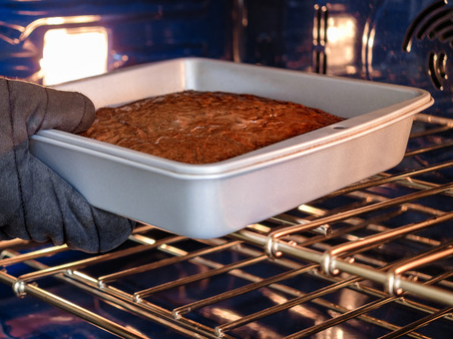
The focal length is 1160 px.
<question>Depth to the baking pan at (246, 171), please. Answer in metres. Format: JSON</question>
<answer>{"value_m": 0.807}</answer>
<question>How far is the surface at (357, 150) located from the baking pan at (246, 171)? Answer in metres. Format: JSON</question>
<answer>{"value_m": 0.133}</answer>
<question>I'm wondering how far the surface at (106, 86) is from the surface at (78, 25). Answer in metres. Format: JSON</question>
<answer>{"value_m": 0.158}</answer>
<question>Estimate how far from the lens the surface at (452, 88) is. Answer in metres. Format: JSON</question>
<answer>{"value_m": 1.135}</answer>
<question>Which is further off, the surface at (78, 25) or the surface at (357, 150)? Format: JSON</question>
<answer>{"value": "surface at (78, 25)"}</answer>
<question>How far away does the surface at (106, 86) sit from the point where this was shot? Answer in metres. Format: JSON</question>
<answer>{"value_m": 1.104}</answer>
